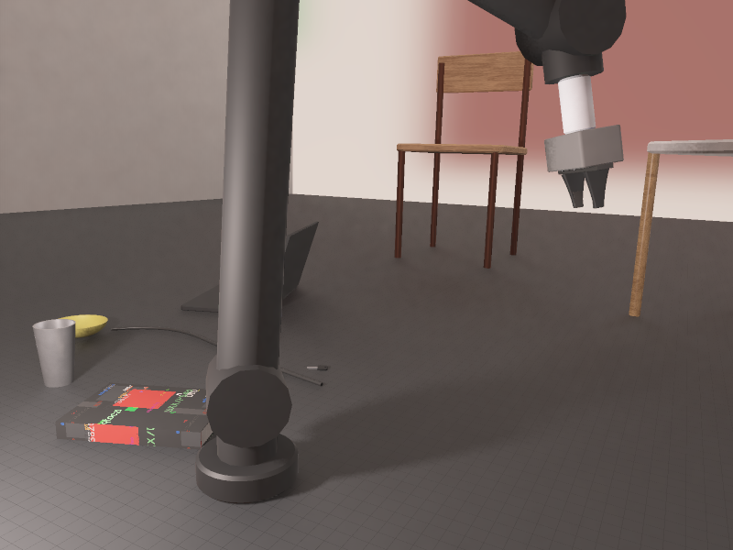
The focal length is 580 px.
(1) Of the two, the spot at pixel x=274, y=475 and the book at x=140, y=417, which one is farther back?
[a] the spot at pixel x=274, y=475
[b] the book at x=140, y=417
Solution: b
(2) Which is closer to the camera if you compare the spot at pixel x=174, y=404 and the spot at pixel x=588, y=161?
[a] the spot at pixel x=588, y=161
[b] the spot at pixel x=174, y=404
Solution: a
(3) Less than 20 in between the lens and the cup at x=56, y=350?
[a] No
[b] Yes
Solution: a
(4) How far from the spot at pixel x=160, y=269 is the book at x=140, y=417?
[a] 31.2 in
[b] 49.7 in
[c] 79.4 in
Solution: b
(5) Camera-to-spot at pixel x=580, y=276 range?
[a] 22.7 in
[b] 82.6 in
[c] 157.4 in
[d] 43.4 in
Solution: b
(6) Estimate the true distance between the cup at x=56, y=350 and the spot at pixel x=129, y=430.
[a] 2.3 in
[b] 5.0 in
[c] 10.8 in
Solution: c
